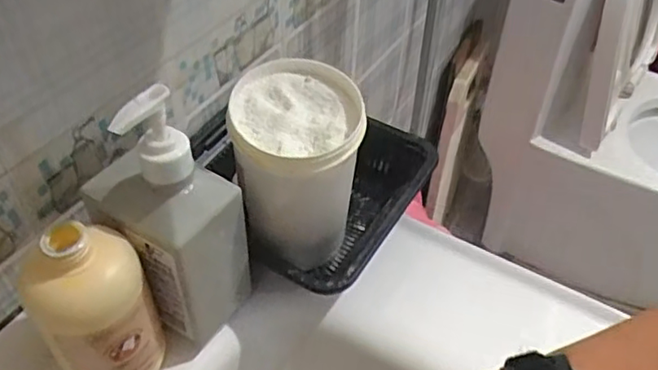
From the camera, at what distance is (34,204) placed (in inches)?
16.38

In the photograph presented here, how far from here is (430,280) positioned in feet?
1.66

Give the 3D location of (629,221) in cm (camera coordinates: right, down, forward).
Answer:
(57.5, 6.9, 117.1)

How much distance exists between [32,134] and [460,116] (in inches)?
37.93

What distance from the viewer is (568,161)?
115.9cm

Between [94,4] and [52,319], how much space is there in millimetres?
195

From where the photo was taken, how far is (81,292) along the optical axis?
1.157 ft

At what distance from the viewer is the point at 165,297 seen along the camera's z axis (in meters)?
0.42

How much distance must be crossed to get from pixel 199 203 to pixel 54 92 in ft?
0.38

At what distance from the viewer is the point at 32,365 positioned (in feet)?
1.43

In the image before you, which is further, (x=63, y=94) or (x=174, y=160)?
(x=63, y=94)

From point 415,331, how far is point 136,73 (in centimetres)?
29.1

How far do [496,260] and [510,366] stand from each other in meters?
0.19

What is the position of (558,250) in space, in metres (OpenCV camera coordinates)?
(0.503, 0.144, 1.345)

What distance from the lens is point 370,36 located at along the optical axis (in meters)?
0.81

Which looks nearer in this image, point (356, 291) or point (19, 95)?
point (19, 95)

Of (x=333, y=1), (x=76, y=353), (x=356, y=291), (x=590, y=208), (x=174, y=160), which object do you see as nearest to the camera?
(x=174, y=160)

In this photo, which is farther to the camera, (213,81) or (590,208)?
(590,208)

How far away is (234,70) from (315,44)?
0.457ft

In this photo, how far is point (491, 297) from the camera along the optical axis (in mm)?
499

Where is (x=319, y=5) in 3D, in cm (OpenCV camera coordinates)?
(-1.0, -18.9, 64.6)

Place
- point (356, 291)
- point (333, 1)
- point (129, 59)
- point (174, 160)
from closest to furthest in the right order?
1. point (174, 160)
2. point (129, 59)
3. point (356, 291)
4. point (333, 1)

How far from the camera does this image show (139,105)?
1.084 feet
